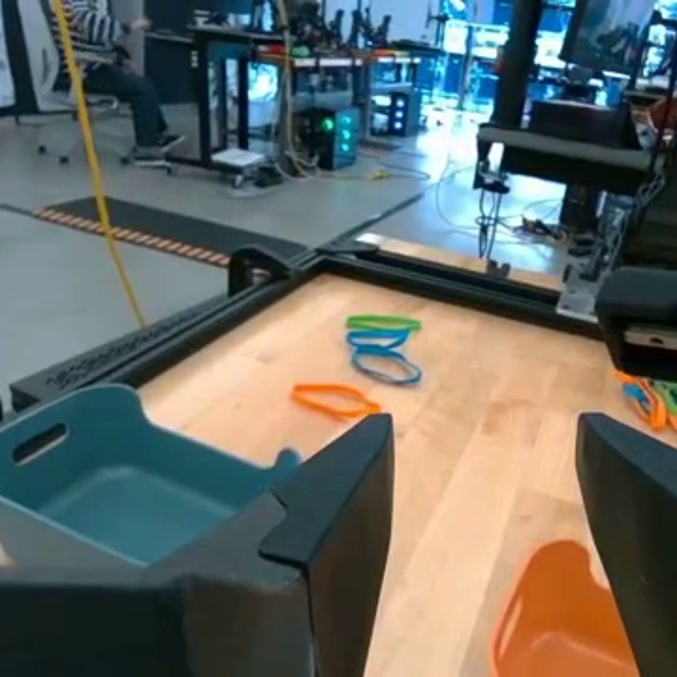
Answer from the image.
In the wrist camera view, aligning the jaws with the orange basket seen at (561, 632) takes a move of 2.2 in to the right and 7.3 in down.
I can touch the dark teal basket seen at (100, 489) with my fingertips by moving 8.2 in to the left, 5.9 in down and 8.4 in forward.
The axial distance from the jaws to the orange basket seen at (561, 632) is 5.6 in.
